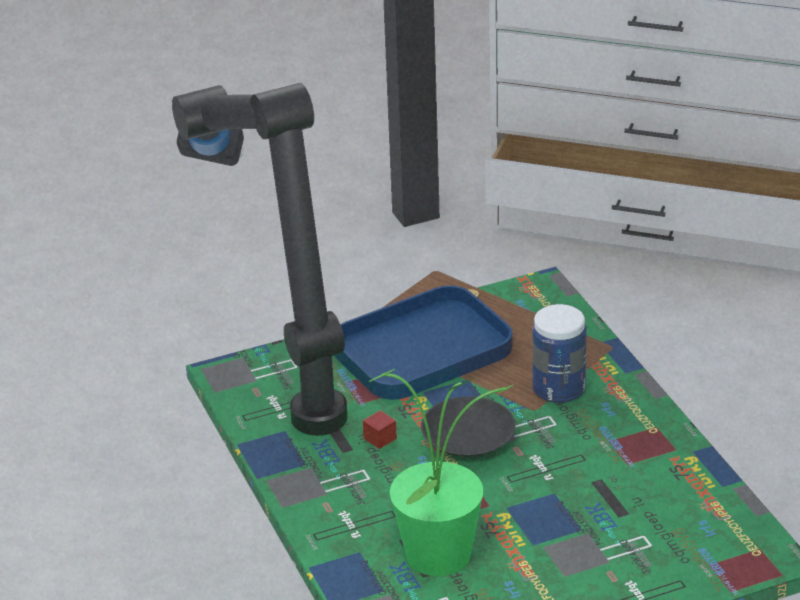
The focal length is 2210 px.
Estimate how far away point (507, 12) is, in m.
4.911
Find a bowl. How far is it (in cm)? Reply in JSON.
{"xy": [472, 428], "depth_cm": 337.4}
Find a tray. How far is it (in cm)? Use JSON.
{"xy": [423, 341], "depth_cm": 356.5}
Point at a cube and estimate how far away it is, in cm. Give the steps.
Location: (379, 429)
Opposite edges: (364, 438), (395, 420)
Apparent span = √((395 − 364)² + (438 − 420)²) = 36 px
Real span ≈ 5.6 cm
Depth = focal length × real span / apparent span = 2210 × 5.6 / 36 = 343.8 cm
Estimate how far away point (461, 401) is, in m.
3.396
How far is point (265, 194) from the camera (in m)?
5.430
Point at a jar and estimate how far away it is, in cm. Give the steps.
Location: (559, 354)
Opposite edges: (559, 305), (559, 402)
Apparent span = 402 − 305 = 97 px
Real span ≈ 15.1 cm
Depth = focal length × real span / apparent span = 2210 × 15.1 / 97 = 344.0 cm
